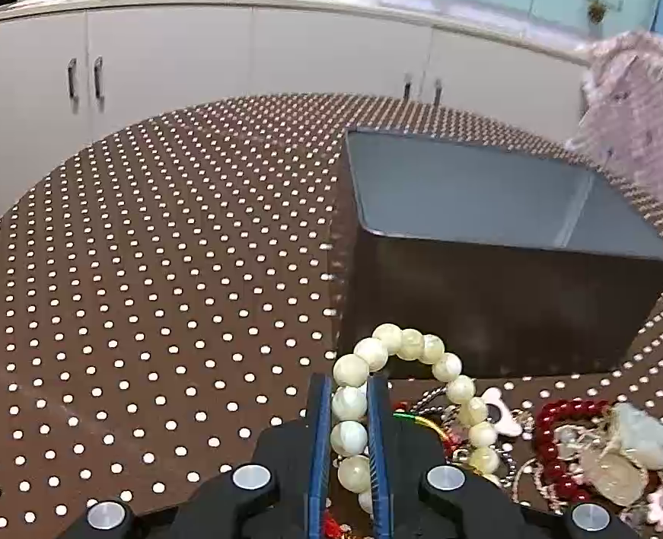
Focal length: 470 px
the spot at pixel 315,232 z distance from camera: 10.3 inches
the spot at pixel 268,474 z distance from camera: 3.0 inches
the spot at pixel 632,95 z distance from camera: 33.8 inches
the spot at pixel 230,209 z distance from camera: 10.7 inches
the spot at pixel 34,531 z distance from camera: 4.3 inches
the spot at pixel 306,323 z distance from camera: 8.0 inches
